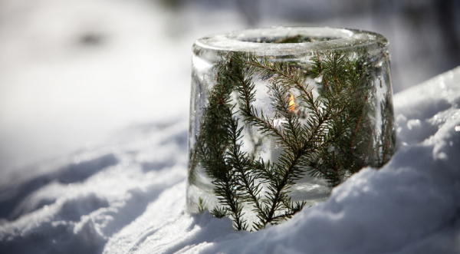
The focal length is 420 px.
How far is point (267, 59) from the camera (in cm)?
41.9
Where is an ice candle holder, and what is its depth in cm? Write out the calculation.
Pixel: (284, 119)
Edges: (187, 186), (388, 45)
Span in the image = √((388 - 187)² + (186 - 45)²) = 246 px
Physical span ≈ 25.2 cm
Distance from the camera = focal length · physical span / span in the image = 420 · 25.2 / 246 = 43.0 cm
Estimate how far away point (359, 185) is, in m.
0.359
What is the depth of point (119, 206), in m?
0.573
